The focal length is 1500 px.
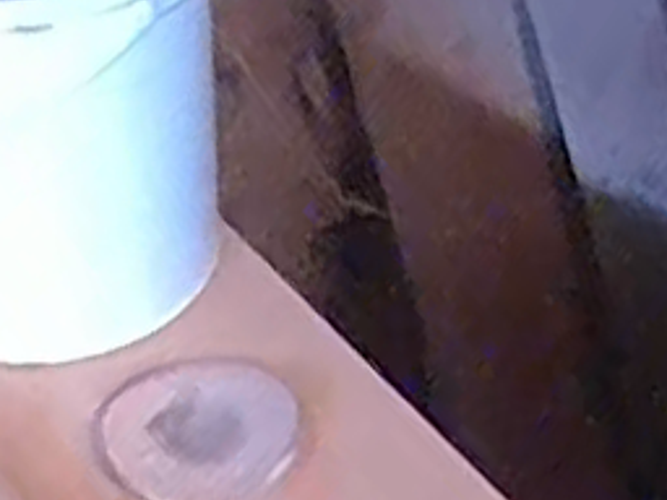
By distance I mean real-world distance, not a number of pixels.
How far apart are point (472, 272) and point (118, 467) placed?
0.561m

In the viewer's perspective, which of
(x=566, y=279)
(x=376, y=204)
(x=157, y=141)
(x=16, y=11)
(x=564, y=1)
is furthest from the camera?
(x=376, y=204)

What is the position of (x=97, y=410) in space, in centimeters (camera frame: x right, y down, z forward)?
(-10.7, 7.3, 69.4)

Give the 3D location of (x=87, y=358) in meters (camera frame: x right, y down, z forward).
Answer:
(-0.117, 0.051, 0.722)

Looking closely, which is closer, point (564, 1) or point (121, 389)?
point (121, 389)

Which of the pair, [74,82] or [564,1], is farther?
[564,1]

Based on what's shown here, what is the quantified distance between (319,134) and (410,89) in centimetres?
12.2

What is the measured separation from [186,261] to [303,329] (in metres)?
0.066

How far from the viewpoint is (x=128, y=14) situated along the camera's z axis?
24.13 inches

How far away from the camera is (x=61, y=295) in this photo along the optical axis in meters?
0.703

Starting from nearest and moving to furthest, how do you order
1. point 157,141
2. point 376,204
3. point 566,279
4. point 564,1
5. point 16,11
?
point 16,11, point 157,141, point 564,1, point 566,279, point 376,204

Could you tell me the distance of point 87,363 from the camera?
71.7cm

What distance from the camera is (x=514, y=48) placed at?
3.383 feet

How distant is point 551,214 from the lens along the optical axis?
3.566 ft

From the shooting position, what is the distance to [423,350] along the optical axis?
1.260 m

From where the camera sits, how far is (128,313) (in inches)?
28.39

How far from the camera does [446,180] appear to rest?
1158 millimetres

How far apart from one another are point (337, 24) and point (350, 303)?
0.253m

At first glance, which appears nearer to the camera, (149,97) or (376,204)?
(149,97)

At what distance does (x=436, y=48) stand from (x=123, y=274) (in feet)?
1.498

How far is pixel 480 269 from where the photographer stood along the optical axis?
1174 millimetres

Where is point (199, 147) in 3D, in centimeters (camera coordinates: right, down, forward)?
(-6.3, -4.8, 70.9)

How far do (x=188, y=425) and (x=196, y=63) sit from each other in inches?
6.44
